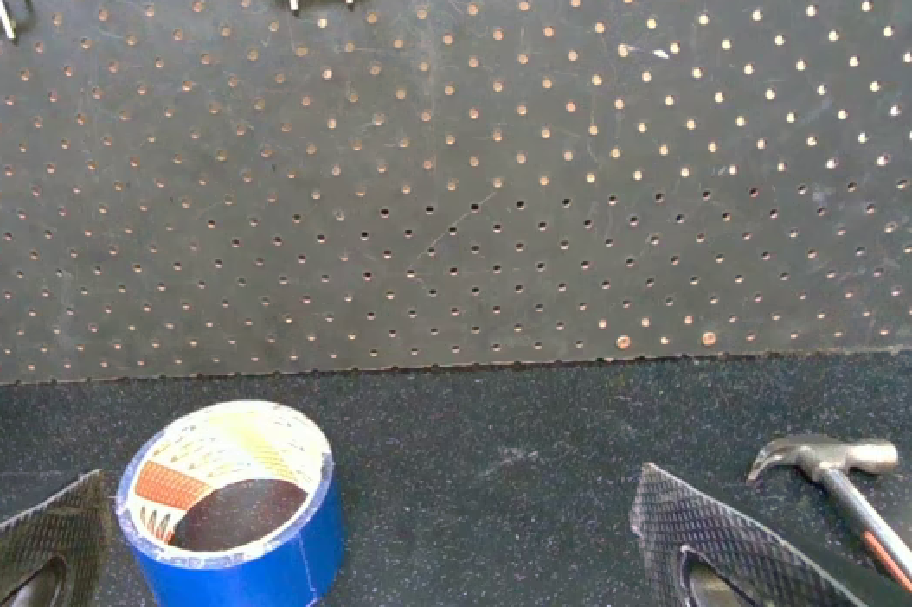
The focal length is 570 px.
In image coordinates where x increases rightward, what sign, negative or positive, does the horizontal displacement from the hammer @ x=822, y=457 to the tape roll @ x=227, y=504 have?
negative
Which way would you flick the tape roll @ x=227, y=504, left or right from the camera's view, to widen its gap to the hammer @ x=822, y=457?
left
